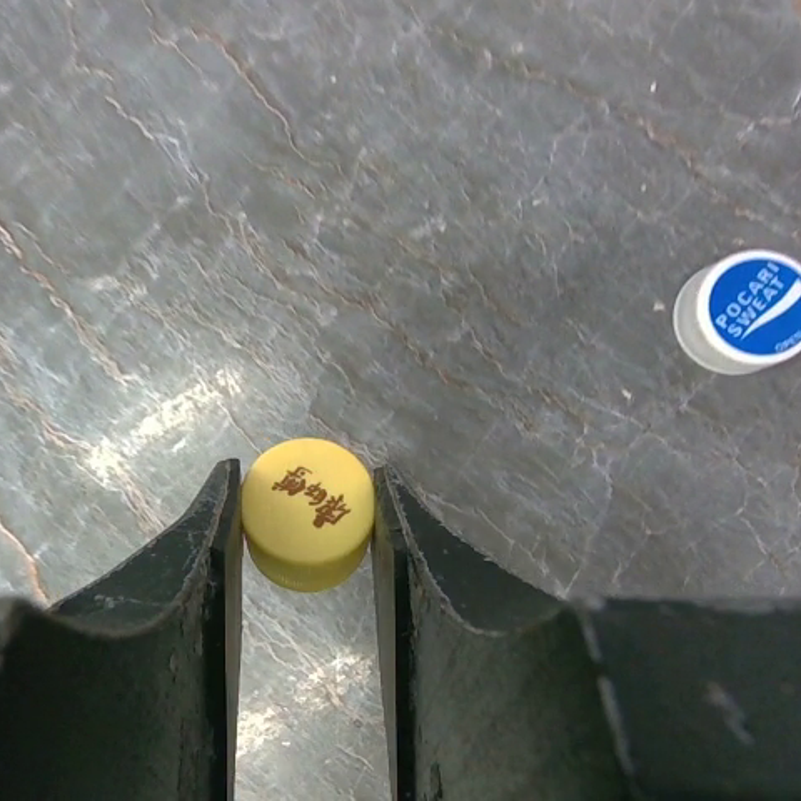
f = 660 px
The yellow cap at x=307, y=488 lies at roughly 5.3 in from the camera.
